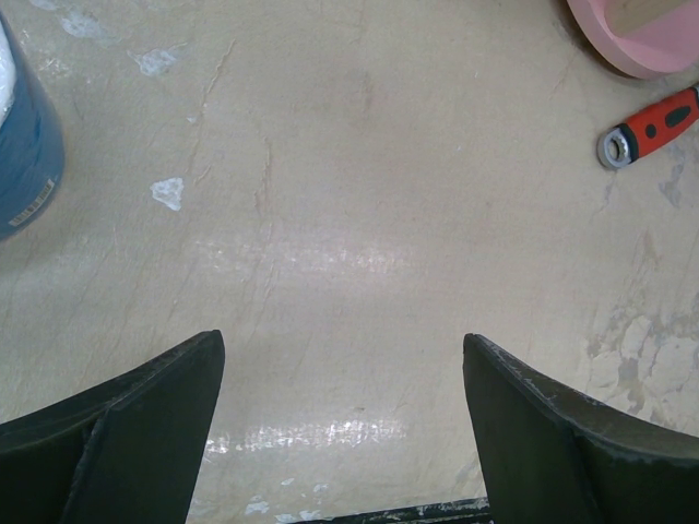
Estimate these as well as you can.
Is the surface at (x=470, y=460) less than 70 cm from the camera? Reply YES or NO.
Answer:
YES
